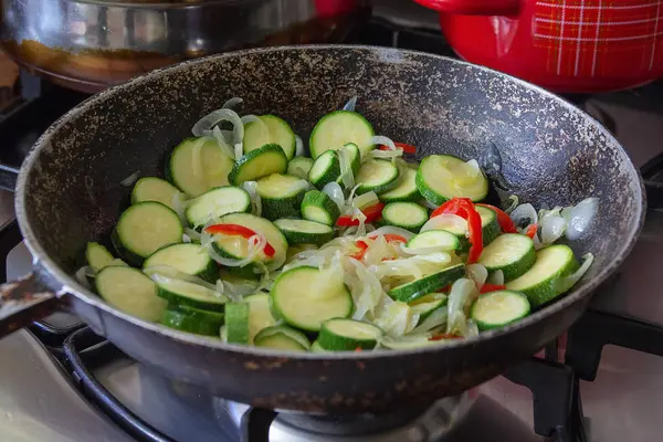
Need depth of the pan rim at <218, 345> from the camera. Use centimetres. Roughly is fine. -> 55 centimetres
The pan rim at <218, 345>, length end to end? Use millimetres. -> 293 millimetres
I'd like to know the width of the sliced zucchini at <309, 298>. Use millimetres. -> 44 millimetres
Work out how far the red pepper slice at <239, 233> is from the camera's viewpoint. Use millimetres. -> 708 millimetres
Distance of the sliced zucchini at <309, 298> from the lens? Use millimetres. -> 658 millimetres
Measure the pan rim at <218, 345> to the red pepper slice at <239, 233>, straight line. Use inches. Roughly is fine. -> 6 inches
